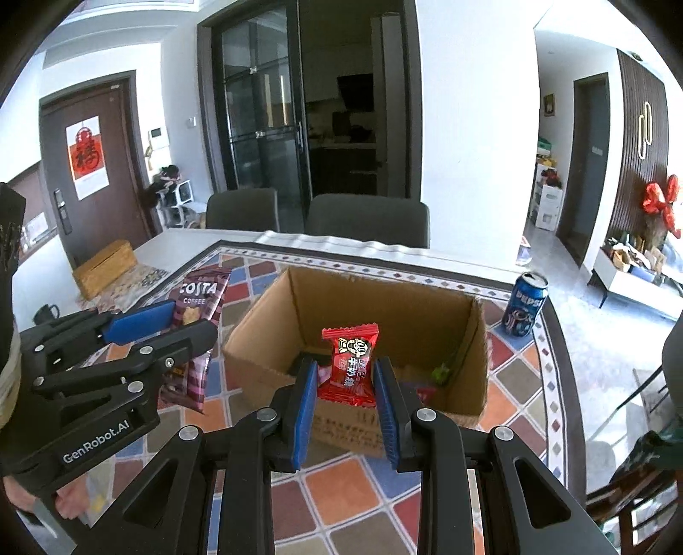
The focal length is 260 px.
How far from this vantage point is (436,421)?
0.242 feet

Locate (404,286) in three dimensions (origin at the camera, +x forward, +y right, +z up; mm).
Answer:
(282, 65, 8)

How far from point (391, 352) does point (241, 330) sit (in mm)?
198

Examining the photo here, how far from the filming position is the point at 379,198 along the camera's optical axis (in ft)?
2.327

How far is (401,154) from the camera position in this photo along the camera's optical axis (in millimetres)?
1341

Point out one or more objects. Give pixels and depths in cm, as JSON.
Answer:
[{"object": "small red candy", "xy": [350, 363], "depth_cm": 11.3}, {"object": "open cardboard box", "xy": [265, 337], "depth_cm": 29.1}, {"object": "blue Pepsi can", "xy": [525, 305], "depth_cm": 35.4}]

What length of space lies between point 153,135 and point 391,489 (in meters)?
2.638

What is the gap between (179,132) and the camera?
61.18 inches

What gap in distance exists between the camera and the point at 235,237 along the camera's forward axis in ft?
2.687

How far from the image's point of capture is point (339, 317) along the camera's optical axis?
0.340 m

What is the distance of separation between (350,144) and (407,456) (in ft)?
11.465

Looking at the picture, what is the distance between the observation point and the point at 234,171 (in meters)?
1.738

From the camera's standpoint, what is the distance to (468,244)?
1340 millimetres

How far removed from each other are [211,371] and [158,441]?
152mm

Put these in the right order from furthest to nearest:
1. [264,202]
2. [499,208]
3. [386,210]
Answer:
[499,208] → [264,202] → [386,210]

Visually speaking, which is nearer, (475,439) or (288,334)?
(475,439)

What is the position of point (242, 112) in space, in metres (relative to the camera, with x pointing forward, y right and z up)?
(1.449, -0.732, 1.294)

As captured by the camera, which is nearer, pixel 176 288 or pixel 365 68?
pixel 176 288
